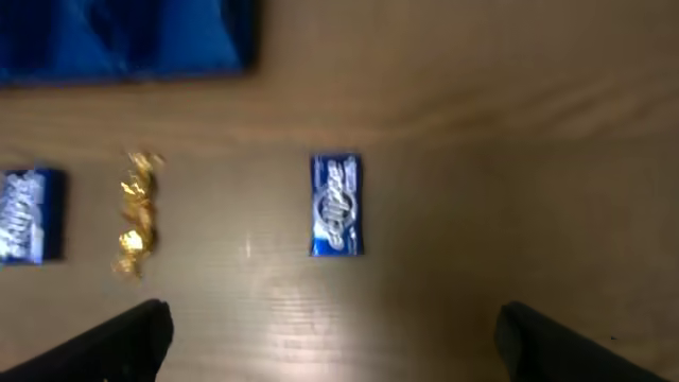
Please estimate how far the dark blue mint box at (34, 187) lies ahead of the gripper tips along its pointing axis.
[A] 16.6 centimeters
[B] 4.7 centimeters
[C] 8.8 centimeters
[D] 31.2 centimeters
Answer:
A
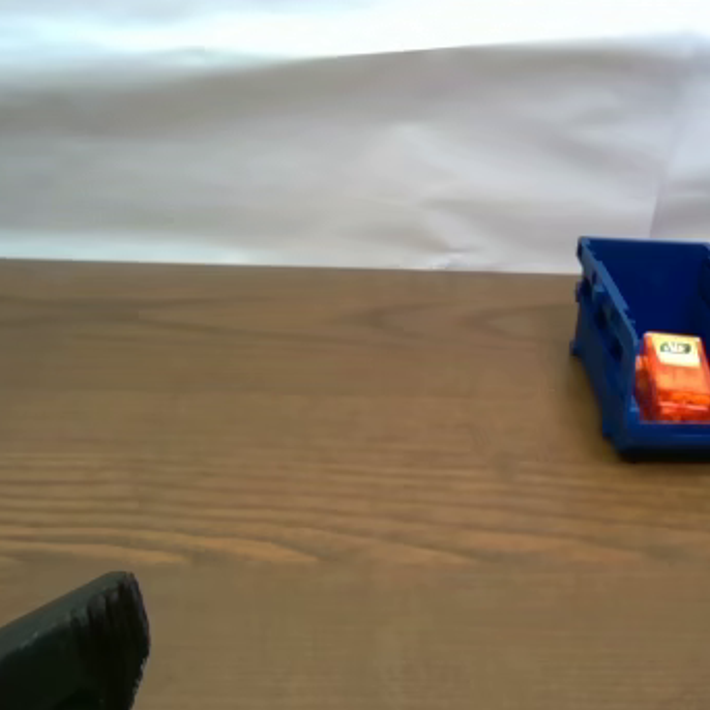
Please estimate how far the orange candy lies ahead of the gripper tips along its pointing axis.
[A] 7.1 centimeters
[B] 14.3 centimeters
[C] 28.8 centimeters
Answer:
C
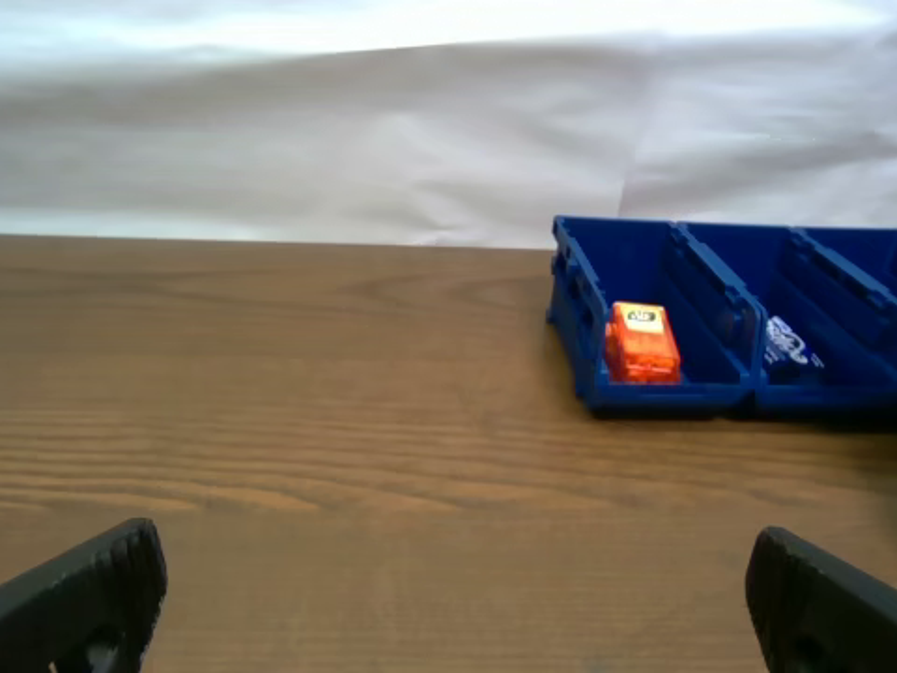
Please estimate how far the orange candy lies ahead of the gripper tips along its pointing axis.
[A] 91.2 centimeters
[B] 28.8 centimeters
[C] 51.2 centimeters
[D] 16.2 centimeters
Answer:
B
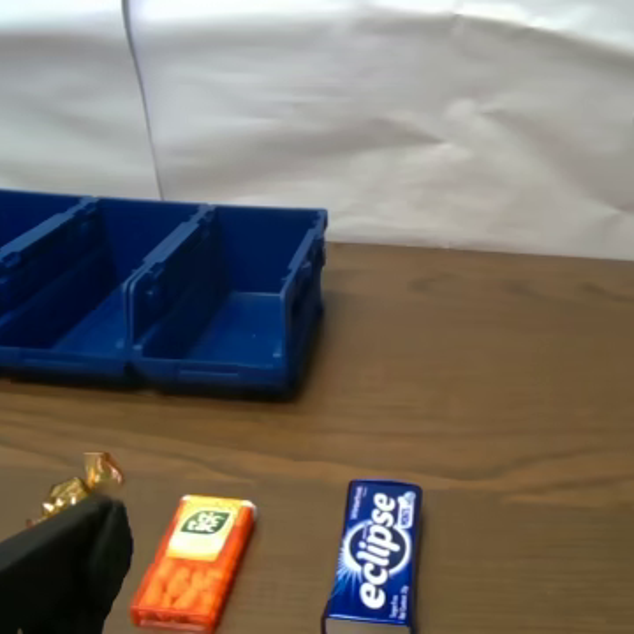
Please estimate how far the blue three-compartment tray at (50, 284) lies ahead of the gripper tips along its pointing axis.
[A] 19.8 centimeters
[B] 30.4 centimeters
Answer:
B
